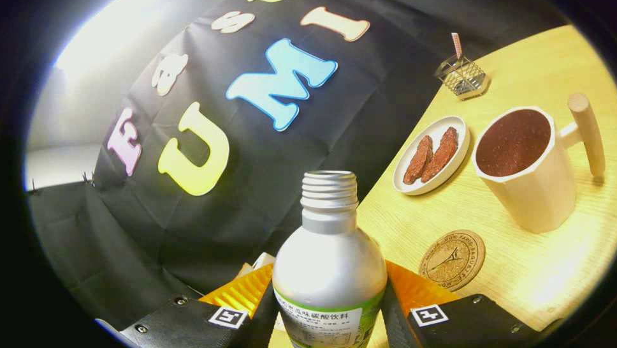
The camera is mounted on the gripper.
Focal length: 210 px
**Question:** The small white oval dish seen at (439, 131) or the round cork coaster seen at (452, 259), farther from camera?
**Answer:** the small white oval dish

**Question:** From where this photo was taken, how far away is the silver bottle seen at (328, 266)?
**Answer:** 8.7 centimeters

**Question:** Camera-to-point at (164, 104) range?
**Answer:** 69.8 centimeters

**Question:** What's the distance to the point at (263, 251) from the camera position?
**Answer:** 66.7 centimeters

